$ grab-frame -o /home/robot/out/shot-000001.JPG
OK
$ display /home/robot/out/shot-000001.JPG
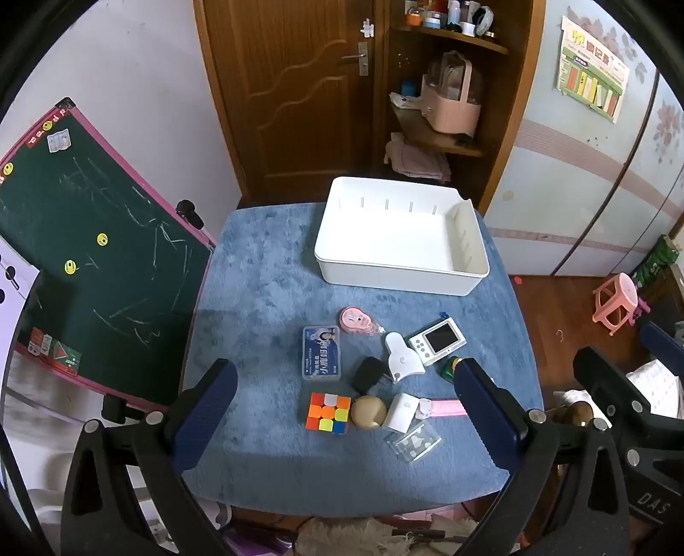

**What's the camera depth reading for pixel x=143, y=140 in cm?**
Maybe 59.7 centimeters.

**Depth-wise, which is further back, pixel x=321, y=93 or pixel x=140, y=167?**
The more distant is pixel x=321, y=93.

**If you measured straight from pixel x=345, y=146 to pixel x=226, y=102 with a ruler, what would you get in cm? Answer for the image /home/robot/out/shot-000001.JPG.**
Just about 70.6 centimeters.

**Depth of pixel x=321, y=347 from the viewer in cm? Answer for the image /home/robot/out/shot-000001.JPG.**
Approximately 39.1 centimeters.

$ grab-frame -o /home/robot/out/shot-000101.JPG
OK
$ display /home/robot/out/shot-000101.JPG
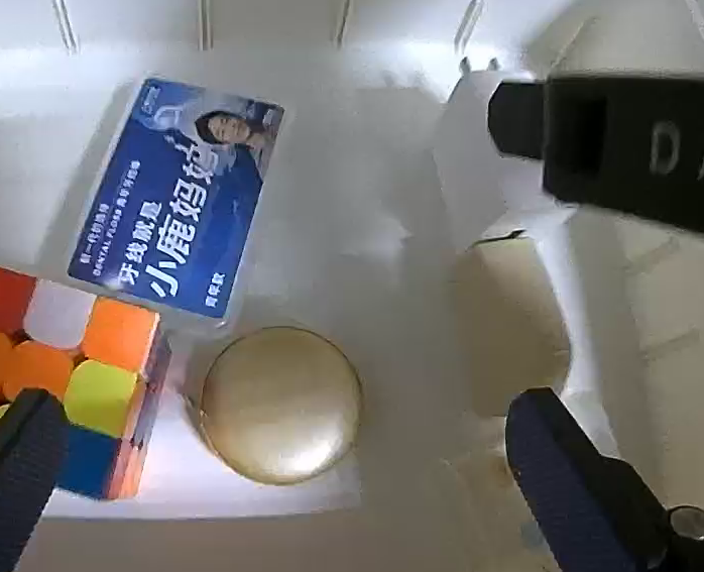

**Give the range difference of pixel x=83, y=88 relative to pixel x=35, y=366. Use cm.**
That's about 8.2 centimeters.

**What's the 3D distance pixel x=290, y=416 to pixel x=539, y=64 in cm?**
About 19.5 centimeters, straight-line.

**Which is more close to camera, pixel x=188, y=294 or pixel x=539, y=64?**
Should be pixel x=188, y=294.

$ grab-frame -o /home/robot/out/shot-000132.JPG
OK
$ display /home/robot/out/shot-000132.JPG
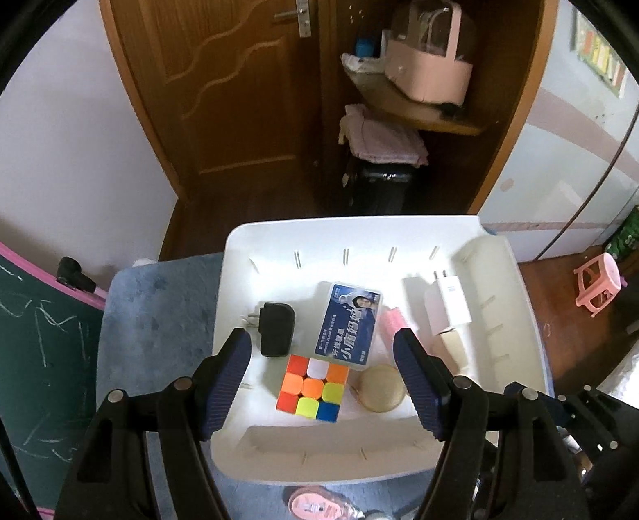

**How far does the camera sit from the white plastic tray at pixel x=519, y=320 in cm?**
Its depth is about 19.7 centimeters.

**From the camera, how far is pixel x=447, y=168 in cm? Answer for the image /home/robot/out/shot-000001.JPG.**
Roughly 102.1 centimeters from the viewpoint.

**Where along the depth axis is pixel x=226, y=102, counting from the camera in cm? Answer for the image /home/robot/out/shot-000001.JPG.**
The depth is 102.4 centimeters.

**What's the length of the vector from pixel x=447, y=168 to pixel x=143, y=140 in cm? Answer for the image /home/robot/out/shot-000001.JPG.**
Roughly 121.7 centimeters in a straight line.

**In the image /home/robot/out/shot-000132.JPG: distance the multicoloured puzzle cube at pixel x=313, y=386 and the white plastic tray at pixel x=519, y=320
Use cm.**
21.9 centimeters

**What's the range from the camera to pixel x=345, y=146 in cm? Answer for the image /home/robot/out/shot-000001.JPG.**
I'd say 130.1 centimeters.

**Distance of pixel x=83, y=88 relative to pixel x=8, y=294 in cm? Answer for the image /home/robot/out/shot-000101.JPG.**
approx 11.6 centimeters

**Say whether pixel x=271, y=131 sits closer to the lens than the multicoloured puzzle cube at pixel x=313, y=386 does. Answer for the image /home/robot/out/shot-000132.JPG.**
no

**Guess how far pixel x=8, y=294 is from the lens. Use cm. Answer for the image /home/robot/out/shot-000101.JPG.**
14.7 centimeters.

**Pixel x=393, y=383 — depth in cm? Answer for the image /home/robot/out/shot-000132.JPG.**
The camera is 22.3 centimeters from pixel x=393, y=383.

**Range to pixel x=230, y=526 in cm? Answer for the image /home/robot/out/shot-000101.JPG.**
19.0 centimeters from the camera.

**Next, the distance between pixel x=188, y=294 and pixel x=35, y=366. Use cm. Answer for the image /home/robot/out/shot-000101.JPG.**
Best guess: 5.1 centimeters.

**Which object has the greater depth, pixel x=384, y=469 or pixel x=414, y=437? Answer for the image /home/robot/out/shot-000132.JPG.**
Pixel x=414, y=437, it's more distant.

